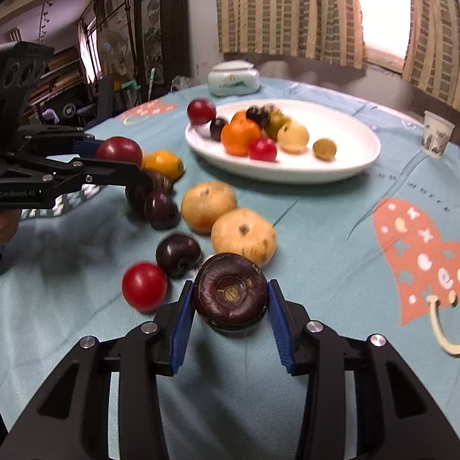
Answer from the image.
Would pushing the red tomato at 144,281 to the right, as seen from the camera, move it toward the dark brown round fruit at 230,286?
yes

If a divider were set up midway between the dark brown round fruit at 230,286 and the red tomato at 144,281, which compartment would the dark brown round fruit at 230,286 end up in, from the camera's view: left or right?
right

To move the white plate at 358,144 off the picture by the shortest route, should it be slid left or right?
right

